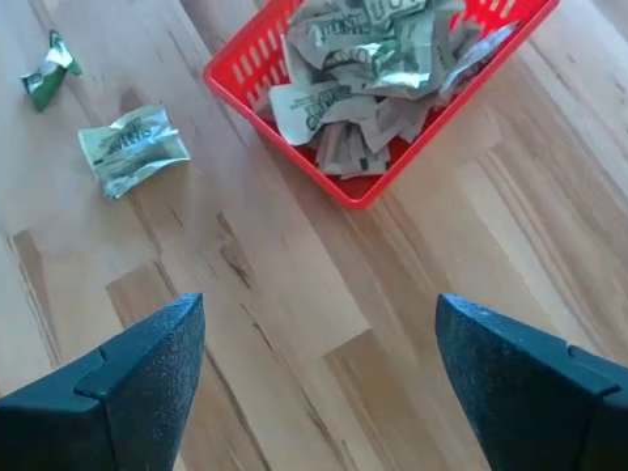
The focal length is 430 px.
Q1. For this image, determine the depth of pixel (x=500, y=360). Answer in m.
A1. Approximately 0.082 meters.

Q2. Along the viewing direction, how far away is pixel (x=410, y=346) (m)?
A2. That's 0.247 meters.

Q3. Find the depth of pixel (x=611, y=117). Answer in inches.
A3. I'd say 10.4 inches.

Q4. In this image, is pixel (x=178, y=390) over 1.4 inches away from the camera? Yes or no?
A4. yes

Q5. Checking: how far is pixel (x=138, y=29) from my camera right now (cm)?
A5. Maybe 29.7 centimeters.

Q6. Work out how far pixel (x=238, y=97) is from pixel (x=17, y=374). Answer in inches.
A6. Close to 8.8 inches.

